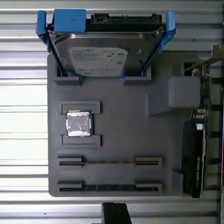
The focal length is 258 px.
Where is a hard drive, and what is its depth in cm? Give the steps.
Position in the image: (105, 50)
Edge pixels: (44, 42), (164, 45)
Span in the image = √((164 − 44)² + (45 − 42)²) = 120 px
Physical span ≈ 11.2 cm
Distance = focal length × physical span ÷ span in the image = 258 × 11.2 ÷ 120 = 24.1 cm
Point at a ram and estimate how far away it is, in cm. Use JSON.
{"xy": [109, 187], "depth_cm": 37.0}
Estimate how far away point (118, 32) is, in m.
0.219
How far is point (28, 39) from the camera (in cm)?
36.9
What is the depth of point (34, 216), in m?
0.381
